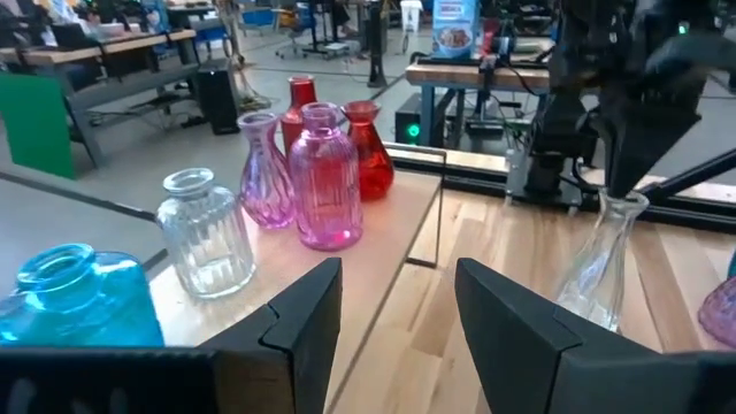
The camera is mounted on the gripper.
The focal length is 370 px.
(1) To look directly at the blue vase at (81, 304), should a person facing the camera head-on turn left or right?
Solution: Right.
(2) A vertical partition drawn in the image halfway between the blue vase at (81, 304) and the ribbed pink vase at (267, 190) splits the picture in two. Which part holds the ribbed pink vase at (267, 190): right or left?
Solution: Right.
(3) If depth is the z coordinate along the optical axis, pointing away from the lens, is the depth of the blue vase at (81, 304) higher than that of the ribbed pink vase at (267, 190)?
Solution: No.
